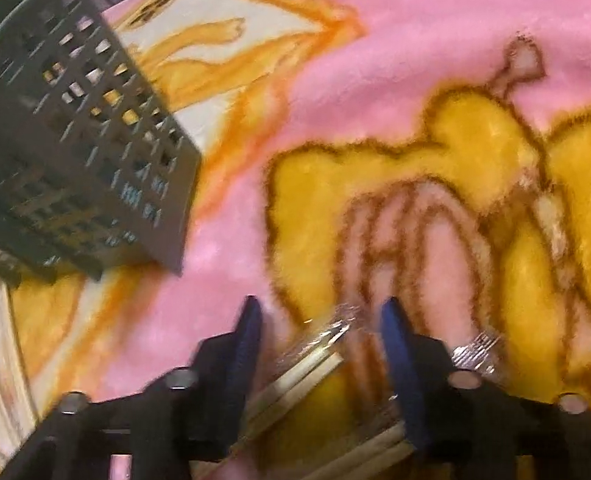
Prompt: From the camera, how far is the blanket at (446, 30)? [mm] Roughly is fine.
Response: approximately 151 millimeters

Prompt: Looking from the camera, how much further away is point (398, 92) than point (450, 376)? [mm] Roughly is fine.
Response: approximately 80 millimeters

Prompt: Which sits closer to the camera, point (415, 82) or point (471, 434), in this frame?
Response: point (471, 434)

